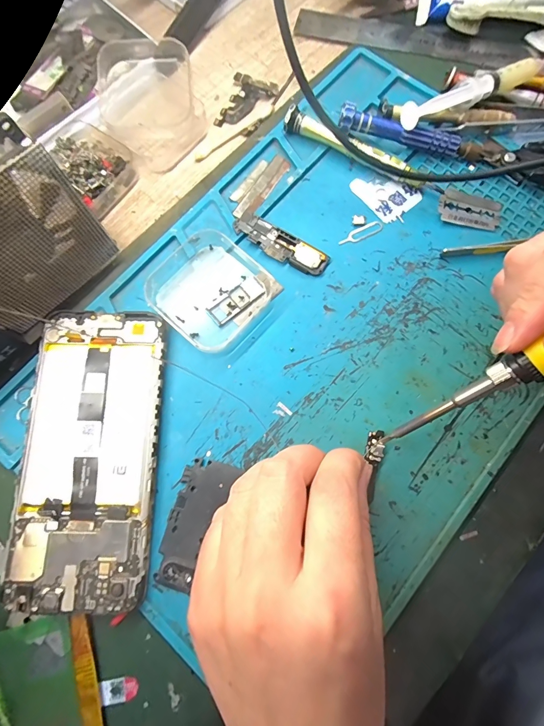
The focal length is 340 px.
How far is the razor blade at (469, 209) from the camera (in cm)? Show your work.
Opposite edges: (438, 203), (500, 216)
Real span ≈ 4.2 cm
Span in pixels = √((500 − 438)² + (216 − 203)²) = 63 px
Depth = focal length × real span ÷ span in pixels = 340 × 4.2 ÷ 63 = 22.7 cm
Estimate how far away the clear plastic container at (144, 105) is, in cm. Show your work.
Opposite edges: (149, 39), (149, 172)
Real span ≈ 9.4 cm
Span in pixels = 172 − 39 = 133 px
Depth = focal length × real span ÷ span in pixels = 340 × 9.4 ÷ 133 = 24.0 cm
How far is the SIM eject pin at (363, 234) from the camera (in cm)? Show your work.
Opposite edges: (338, 243), (382, 225)
Real span ≈ 3.2 cm
Span in pixels = √((382 − 338)² + (243 − 225)²) = 48 px
Depth = focal length × real span ÷ span in pixels = 340 × 3.2 ÷ 48 = 22.7 cm
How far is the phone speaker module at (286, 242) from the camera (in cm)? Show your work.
Opposite edges: (235, 221), (324, 270)
Real span ≈ 6.8 cm
Span in pixels = √((324 − 235)² + (270 − 221)²) = 102 px
Depth = focal length × real span ÷ span in pixels = 340 × 6.8 ÷ 102 = 22.7 cm
